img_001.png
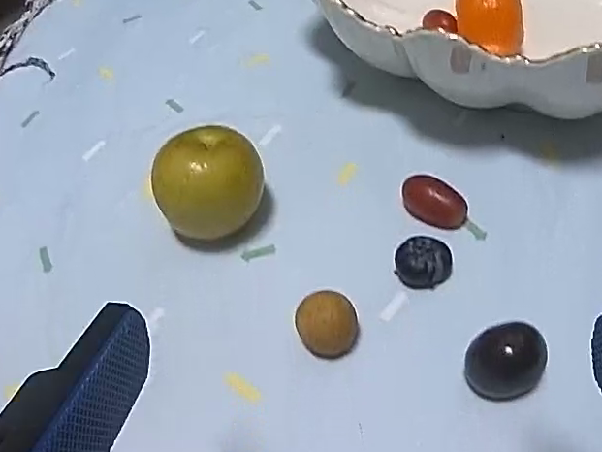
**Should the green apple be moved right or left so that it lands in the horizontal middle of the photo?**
right

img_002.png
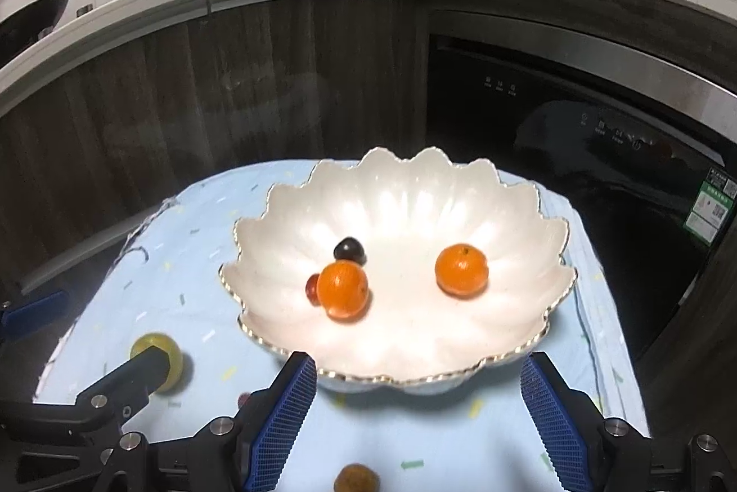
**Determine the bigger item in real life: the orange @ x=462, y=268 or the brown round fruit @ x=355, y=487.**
orange

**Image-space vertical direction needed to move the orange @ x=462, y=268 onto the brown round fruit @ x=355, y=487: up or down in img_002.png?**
down

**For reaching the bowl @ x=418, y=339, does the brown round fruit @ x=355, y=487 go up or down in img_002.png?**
up

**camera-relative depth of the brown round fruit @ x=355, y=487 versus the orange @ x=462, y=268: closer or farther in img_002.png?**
closer

